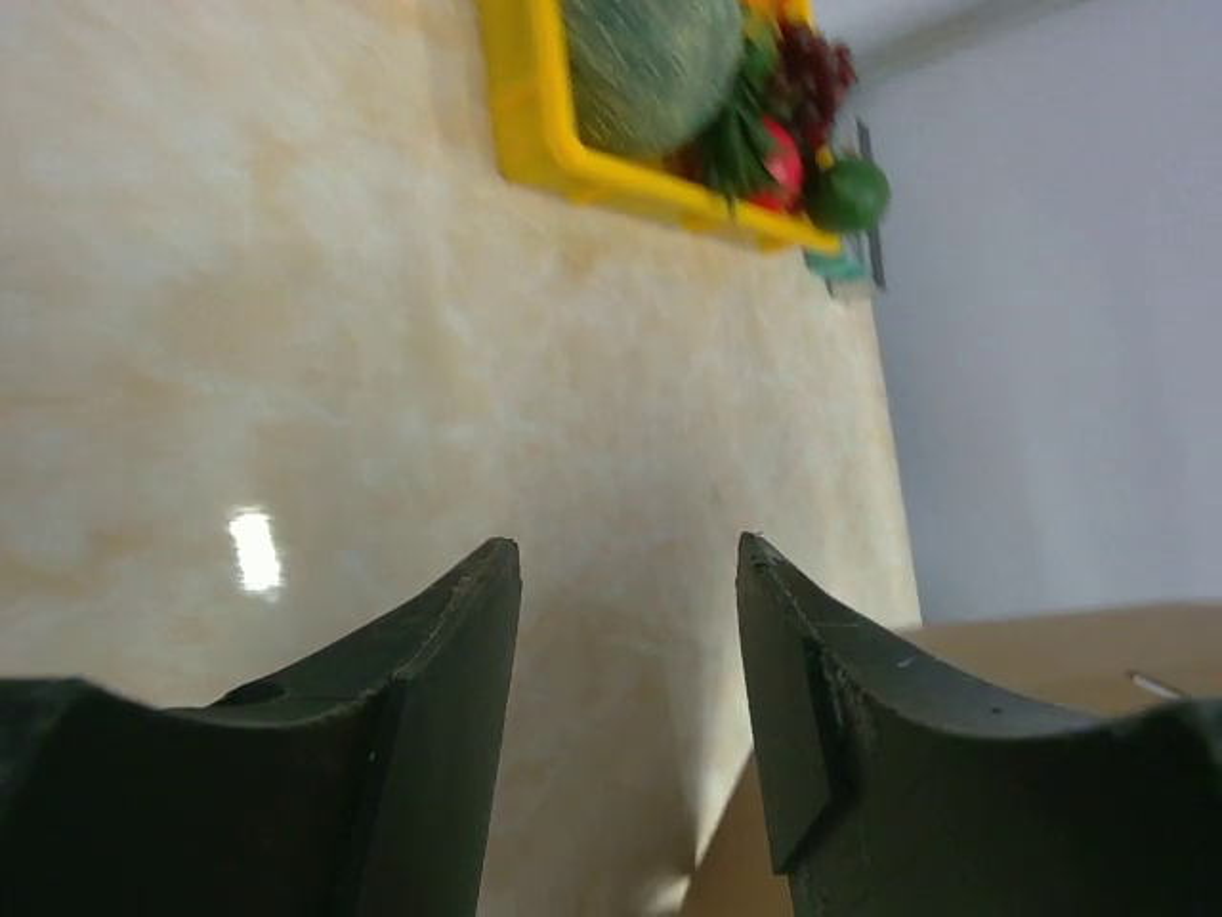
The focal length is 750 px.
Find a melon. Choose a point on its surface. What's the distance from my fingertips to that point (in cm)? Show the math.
Where the fingertips would meet: at (625, 556), depth ≈ 14.9 cm
Melon: at (652, 62), depth ≈ 37.9 cm
Forward = object depth - fingertip depth = 37.9 - 14.9 = 23.0 cm
Right of the fingertips ≈ 1.5 cm
Down from the fingertips ≈ -22.2 cm
Distance = √(forward² + right² + down²) = √(23.0² + 1.5² + (-22.2)²) = 32.0 cm
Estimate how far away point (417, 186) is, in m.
0.375
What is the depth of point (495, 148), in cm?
42.1
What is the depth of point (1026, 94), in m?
0.824
